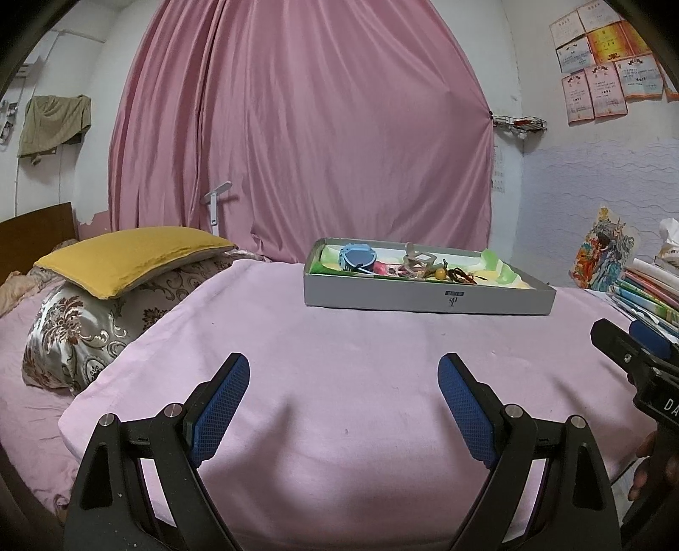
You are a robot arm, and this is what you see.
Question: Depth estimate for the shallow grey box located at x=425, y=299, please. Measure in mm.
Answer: 276 millimetres

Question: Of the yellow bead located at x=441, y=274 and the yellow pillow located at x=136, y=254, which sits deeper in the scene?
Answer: the yellow pillow

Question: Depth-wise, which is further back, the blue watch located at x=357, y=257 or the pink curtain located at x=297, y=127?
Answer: the pink curtain

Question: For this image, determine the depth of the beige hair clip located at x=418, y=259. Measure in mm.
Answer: 392 millimetres

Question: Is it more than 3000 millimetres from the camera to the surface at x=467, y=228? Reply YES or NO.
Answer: NO

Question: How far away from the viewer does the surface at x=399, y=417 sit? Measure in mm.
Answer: 144 millimetres

